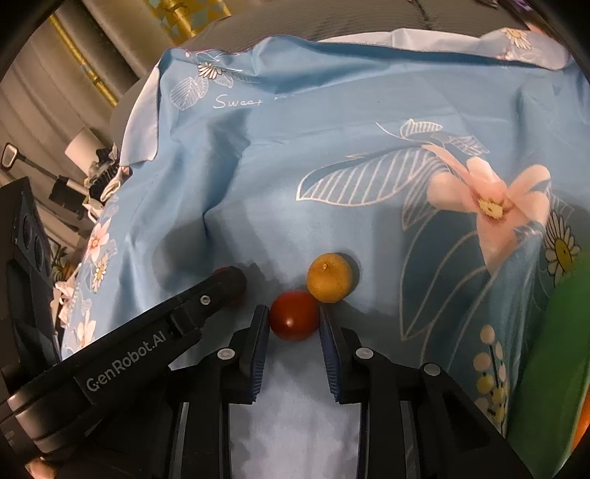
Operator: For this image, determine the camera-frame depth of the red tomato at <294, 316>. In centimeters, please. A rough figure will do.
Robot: 11 cm
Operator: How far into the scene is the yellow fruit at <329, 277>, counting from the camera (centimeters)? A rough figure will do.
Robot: 12 cm
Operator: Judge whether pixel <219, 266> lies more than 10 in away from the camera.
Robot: No
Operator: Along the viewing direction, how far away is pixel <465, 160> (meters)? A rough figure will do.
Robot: 0.12 m
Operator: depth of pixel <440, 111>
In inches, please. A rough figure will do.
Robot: 6 in
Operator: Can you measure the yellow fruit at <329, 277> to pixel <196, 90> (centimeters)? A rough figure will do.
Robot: 42 cm
